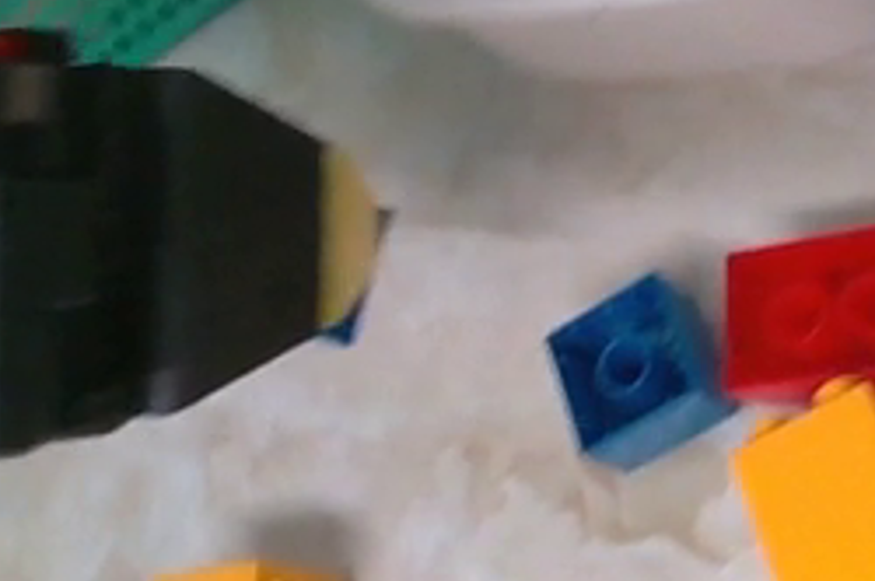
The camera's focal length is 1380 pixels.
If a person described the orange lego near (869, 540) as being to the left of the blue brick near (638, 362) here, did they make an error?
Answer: yes
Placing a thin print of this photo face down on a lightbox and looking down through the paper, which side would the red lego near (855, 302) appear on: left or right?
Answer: left
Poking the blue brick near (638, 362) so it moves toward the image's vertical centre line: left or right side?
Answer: right
